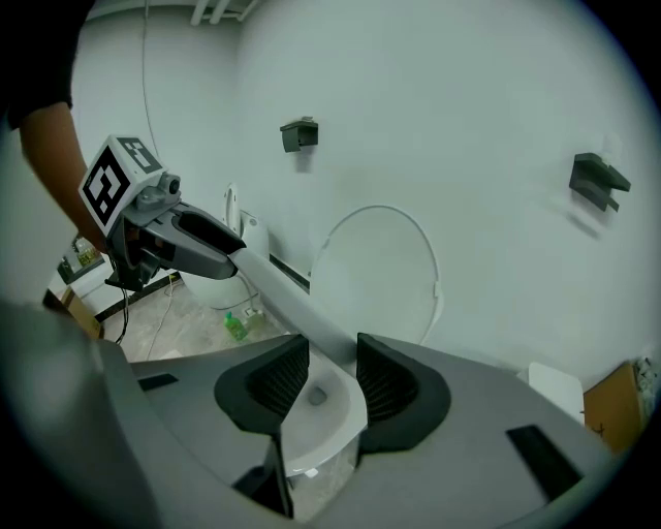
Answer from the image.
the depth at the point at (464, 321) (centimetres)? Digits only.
50.5
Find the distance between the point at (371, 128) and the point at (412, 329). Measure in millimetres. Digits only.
655
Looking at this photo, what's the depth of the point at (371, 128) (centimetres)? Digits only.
46.0
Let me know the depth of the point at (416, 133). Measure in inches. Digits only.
14.9
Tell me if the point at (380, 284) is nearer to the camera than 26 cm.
no
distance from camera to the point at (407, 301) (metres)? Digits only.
0.312
